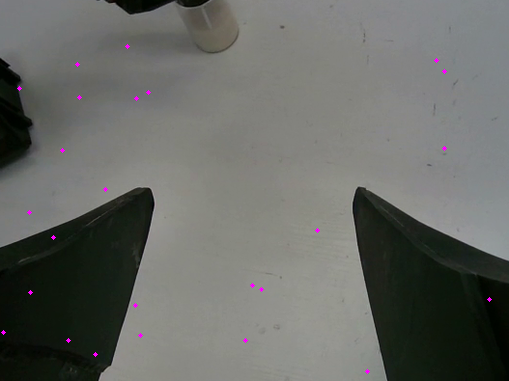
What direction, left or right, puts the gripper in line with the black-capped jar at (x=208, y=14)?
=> left
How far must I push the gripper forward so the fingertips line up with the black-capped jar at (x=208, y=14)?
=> approximately 0.344 m
